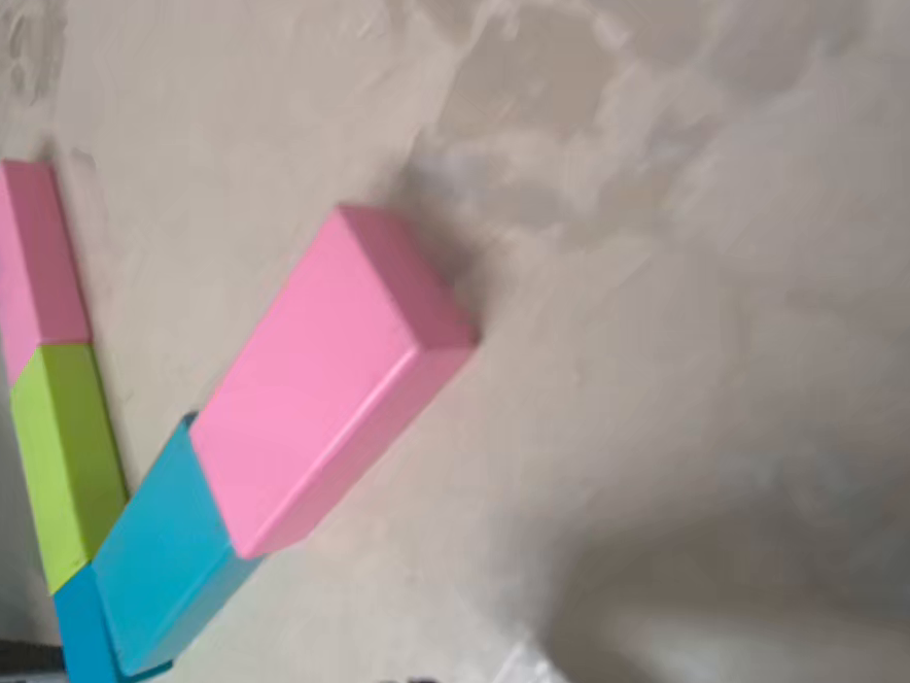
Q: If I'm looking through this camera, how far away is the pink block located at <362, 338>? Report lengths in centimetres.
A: 11.0 centimetres, roughly.
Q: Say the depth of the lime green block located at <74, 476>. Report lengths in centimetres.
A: It's roughly 18.6 centimetres from the lens.
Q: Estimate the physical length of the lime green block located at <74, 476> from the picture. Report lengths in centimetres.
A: 5.7 centimetres.
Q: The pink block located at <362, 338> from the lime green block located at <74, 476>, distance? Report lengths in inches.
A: My estimate is 4.6 inches.
